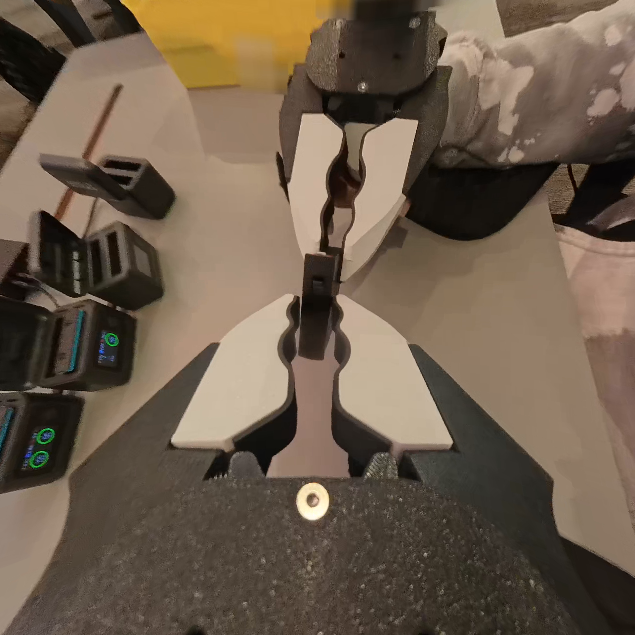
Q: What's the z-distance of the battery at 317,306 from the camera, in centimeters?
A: 13.1 cm
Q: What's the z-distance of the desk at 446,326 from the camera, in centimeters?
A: 22.6 cm
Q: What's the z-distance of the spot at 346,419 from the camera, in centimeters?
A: 6.9 cm
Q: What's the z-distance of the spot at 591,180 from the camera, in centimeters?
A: 29.4 cm
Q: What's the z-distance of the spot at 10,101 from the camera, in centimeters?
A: 205.3 cm
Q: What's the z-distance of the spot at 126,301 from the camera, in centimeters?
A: 27.5 cm
